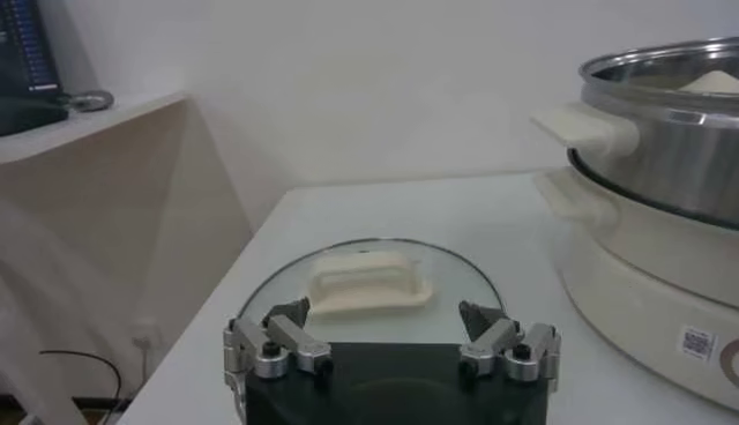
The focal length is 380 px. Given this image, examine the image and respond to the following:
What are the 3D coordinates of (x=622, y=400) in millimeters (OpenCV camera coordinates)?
(189, 140, 282)

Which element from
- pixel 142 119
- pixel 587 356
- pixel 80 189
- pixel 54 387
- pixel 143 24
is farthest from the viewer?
pixel 54 387

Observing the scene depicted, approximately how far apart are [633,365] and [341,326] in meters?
0.253

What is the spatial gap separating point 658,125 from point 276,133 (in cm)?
59.7

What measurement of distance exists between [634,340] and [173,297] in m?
0.933

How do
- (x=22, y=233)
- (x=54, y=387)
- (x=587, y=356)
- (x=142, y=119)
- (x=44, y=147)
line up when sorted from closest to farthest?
(x=587, y=356), (x=44, y=147), (x=142, y=119), (x=22, y=233), (x=54, y=387)

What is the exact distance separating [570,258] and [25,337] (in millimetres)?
1287

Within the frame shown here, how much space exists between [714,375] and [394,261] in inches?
9.51

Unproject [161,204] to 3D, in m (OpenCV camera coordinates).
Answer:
(-0.448, -0.020, 0.803)

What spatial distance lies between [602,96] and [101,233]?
985mm

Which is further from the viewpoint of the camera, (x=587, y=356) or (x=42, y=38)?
(x=42, y=38)

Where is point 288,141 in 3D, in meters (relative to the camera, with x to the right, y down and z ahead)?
(-0.155, -0.135, 0.706)

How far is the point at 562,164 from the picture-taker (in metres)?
0.657

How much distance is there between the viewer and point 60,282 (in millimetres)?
940

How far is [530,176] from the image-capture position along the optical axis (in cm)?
64.6

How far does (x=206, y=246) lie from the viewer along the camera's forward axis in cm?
83.8

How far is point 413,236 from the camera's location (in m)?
0.527

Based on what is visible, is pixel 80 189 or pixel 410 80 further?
pixel 80 189

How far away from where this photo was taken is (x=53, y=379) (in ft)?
3.417

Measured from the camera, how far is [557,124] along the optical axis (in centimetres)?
27.8

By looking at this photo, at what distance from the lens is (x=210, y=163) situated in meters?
0.745

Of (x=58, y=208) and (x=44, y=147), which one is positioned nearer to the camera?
(x=44, y=147)

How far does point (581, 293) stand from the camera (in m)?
0.348
